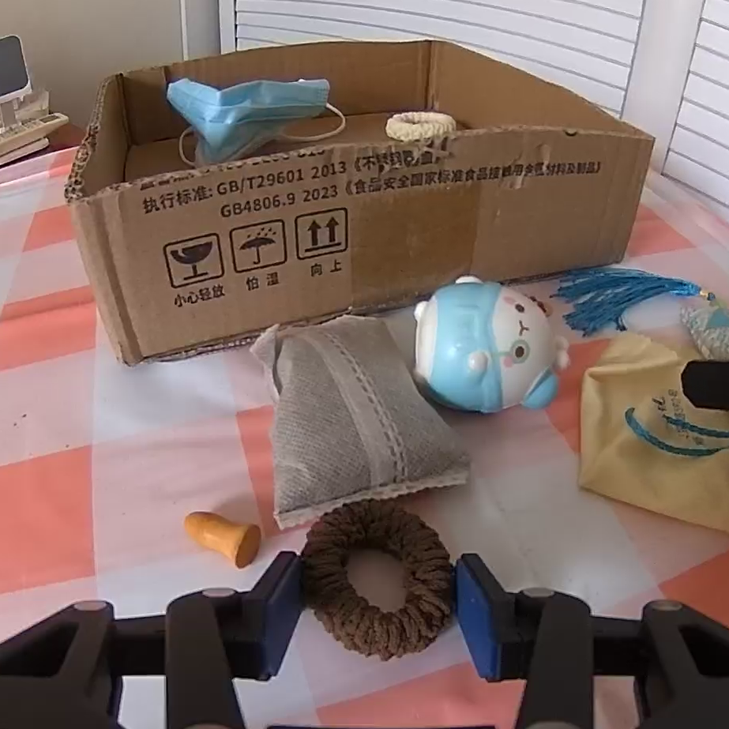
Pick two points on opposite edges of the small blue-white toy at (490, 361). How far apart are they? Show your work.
Actual size ≈ 4.4 cm
Edge pixels: (490, 411), (492, 283)
Size in the image = √((492 - 490)² + (411 - 283)²) = 128 px
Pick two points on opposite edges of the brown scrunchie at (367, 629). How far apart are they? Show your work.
Actual size ≈ 4.2 cm
Edge pixels: (374, 500), (381, 658)
Size in the image = √((381 - 374)² + (658 - 500)²) = 158 px
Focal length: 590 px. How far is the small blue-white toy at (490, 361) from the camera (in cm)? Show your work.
Depth = focal length · actual size / size in the image = 590 · 4.4 / 128 = 20.3 cm
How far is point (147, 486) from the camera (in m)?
0.188
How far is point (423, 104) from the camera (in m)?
0.425
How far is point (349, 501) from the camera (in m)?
0.172
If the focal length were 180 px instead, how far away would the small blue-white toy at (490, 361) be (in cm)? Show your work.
Depth = focal length · actual size / size in the image = 180 · 4.4 / 128 = 6.2 cm
